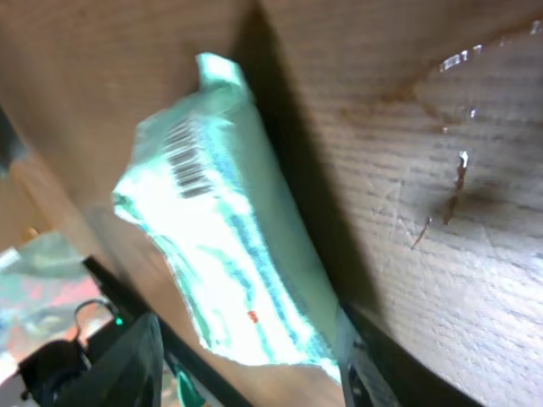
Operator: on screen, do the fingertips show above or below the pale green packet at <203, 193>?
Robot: Below.
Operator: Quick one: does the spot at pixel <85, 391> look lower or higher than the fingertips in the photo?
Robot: Lower.
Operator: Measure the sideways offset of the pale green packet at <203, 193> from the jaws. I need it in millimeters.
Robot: 10 millimeters to the left.
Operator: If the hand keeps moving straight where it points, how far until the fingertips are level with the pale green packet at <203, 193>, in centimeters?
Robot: 3 centimeters.
